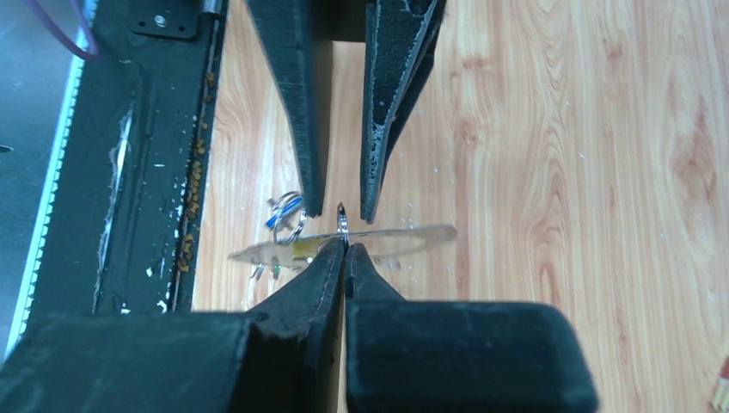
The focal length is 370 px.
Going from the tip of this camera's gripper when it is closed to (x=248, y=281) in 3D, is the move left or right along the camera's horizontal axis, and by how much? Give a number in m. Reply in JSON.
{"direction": "left", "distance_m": 0.102}

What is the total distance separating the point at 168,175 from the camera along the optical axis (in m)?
0.367

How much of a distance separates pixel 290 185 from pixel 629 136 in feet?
1.304

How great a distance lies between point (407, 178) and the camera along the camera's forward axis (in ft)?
1.287

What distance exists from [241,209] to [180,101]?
13.1 centimetres

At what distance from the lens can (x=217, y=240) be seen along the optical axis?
36.1cm

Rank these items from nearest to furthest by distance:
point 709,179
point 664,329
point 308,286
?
1. point 308,286
2. point 664,329
3. point 709,179

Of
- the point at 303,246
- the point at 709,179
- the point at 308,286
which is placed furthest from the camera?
the point at 709,179

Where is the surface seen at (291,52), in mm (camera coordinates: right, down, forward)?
(-20, -45, 109)

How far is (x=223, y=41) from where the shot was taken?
0.399 metres

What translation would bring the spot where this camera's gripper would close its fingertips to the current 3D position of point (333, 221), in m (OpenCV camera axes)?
(-0.021, 0.000, 0.228)

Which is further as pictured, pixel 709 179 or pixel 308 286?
pixel 709 179

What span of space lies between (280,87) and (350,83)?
306 millimetres

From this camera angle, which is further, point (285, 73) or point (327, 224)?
point (327, 224)

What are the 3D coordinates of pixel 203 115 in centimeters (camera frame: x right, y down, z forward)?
(-16.4, -9.2, 38.2)

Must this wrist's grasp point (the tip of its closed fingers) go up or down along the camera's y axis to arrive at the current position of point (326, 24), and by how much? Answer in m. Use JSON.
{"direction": "up", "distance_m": 0.087}

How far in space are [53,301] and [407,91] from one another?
385 mm

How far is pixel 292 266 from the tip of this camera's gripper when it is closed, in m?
0.228

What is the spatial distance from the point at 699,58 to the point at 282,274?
57.1 centimetres

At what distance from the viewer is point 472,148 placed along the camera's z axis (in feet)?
1.333

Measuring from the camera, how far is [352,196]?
38.2 cm

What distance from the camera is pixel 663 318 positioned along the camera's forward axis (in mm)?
394

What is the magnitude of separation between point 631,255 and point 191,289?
466 millimetres

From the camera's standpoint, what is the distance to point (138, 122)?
1.214ft

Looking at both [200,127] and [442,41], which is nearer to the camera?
[200,127]

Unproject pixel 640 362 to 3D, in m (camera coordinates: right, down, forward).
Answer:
(0.294, 0.166, 0.383)

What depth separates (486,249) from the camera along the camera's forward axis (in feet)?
1.270
